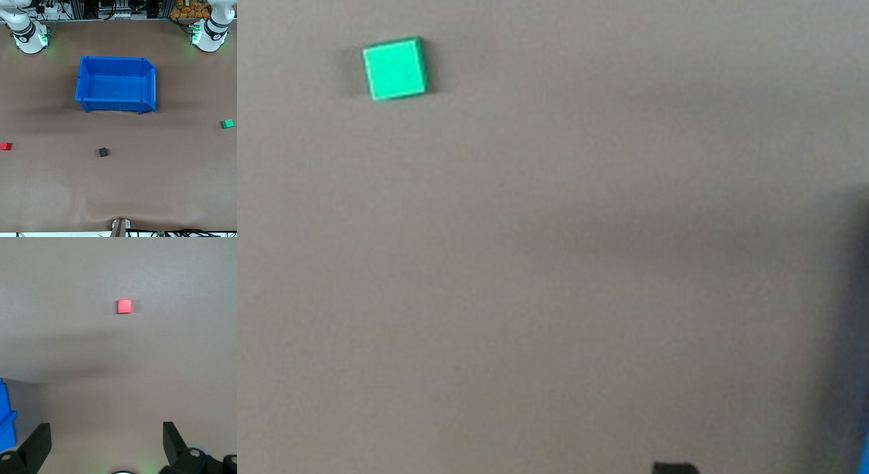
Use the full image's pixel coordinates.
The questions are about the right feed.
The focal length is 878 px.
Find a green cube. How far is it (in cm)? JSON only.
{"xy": [395, 68], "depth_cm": 58.3}
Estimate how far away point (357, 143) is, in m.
0.632
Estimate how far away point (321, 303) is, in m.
0.664
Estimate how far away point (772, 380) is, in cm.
66.4
